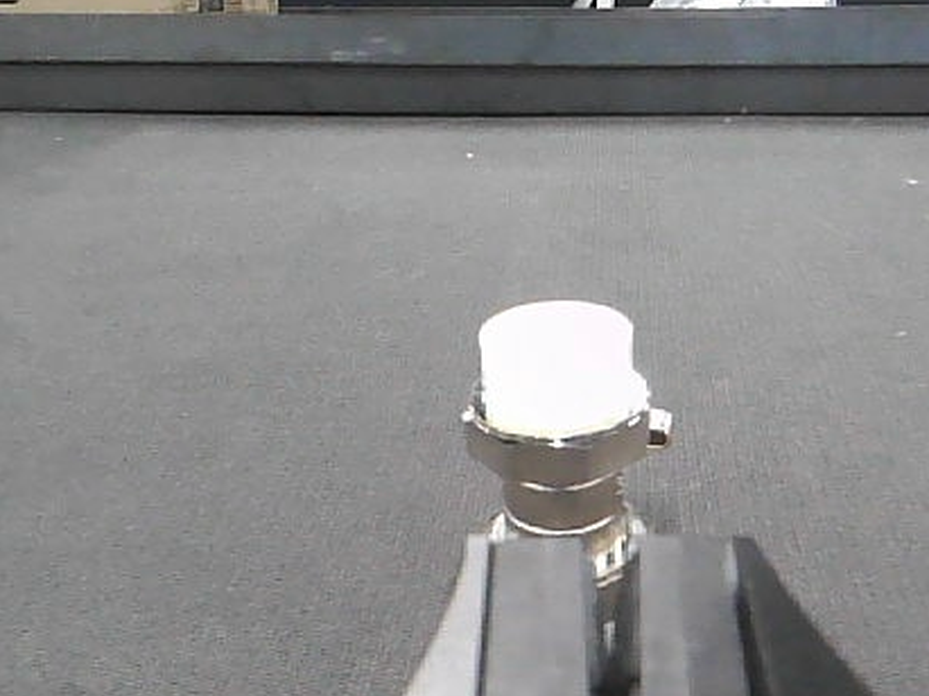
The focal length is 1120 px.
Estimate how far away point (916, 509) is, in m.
0.379
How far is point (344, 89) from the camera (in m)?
0.934
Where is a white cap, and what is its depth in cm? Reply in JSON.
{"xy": [557, 369], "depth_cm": 31.4}
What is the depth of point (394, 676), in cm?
31.2
